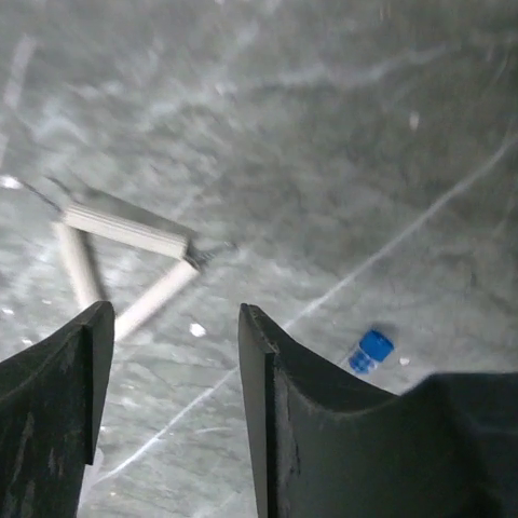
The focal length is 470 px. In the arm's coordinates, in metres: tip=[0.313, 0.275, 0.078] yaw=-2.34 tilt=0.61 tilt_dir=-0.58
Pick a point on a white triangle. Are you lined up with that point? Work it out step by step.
White triangle: at (122, 254)
Spot straight below the gripper: (202, 257)
Offset right in the image ≈ -0.037 m
Offset up in the image ≈ 0.000 m
Image right, in the arm's axes = (cos(yaw), sin(yaw)) = (cos(-2.34), sin(-2.34)) = (-0.696, -0.718)
Image up, in the arm's axes = (-sin(yaw), cos(yaw)) = (0.718, -0.696)
Move = offset right × image right + offset up × image up = -0.037 × (-0.696, -0.718) + 0.000 × (0.718, -0.696) = (0.026, 0.027) m
Goal = tip + move = (0.313, 0.275) + (0.026, 0.027) = (0.339, 0.302) m
Distance to move = √(0.026² + 0.027²) = 0.037 m
Lined up (within 0.02 m)? 0.037 ≥ 0.02, so no
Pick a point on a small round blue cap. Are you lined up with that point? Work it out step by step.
Small round blue cap: at (373, 348)
Spot straight below the gripper: (202, 257)
Offset right in the image ≈ 0.078 m
Offset up in the image ≈ -0.037 m
Image right, in the arm's axes = (cos(yaw), sin(yaw)) = (cos(-2.34), sin(-2.34)) = (-0.696, -0.718)
Image up, in the arm's axes = (-sin(yaw), cos(yaw)) = (0.718, -0.696)
Move = offset right × image right + offset up × image up = 0.078 × (-0.696, -0.718) + (-0.037) × (0.718, -0.696) = (-0.081, -0.030) m
Goal = tip + move = (0.313, 0.275) + (-0.081, -0.030) = (0.232, 0.245) m
Distance to move = √((-0.081)² + (-0.030)²) = 0.086 m
Lined up (within 0.02 m)? 0.086 ≥ 0.02, so no
